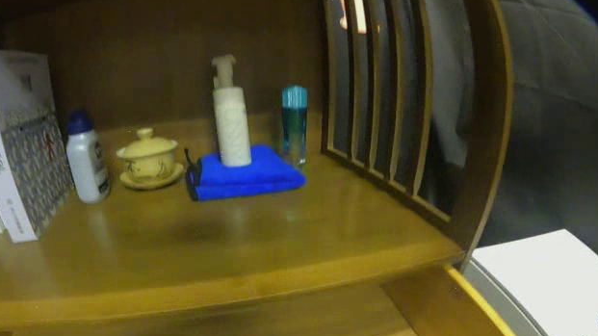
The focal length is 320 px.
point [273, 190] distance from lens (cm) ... 38
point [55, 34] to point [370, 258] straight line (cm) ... 54
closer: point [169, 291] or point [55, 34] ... point [169, 291]
